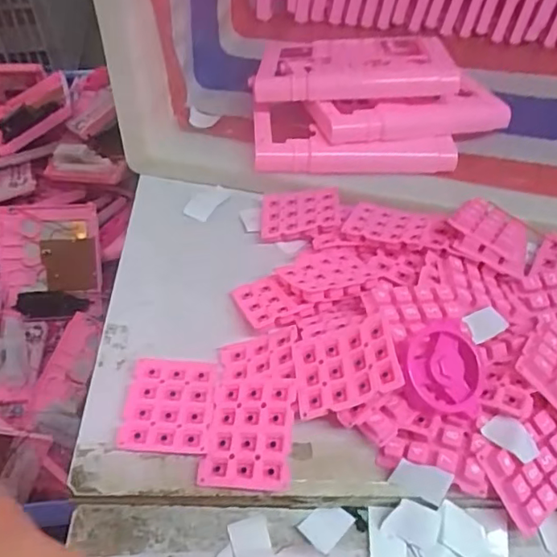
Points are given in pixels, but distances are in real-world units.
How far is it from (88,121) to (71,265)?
0.731 ft

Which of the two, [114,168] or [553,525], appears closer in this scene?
[553,525]

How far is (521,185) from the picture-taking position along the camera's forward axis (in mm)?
450

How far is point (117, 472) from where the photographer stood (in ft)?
1.019

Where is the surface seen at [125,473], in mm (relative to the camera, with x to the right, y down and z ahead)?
(-84, 107, 310)

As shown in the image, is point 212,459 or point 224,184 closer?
point 212,459

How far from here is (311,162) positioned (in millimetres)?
450

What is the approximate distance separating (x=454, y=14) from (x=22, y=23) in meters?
1.282

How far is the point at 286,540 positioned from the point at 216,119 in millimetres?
354

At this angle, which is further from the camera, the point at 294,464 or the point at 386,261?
the point at 386,261

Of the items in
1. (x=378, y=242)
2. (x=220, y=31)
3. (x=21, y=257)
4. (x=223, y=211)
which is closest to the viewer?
(x=378, y=242)

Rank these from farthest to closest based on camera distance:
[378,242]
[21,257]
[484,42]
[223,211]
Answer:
[21,257] > [484,42] > [223,211] > [378,242]

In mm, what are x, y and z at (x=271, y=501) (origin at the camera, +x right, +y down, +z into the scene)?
(-4, 123, 310)

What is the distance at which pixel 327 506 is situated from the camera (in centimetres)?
31.4

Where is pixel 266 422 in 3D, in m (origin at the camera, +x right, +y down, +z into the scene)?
(-0.007, 0.079, 0.309)

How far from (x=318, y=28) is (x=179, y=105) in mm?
229

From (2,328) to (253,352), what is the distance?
1.712 ft

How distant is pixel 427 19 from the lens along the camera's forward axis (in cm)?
61.5

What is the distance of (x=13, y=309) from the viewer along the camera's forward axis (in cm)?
78.1

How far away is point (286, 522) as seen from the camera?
31.0 cm

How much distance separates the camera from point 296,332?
0.346 m

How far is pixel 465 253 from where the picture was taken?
0.389 m

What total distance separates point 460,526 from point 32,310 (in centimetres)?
67.8
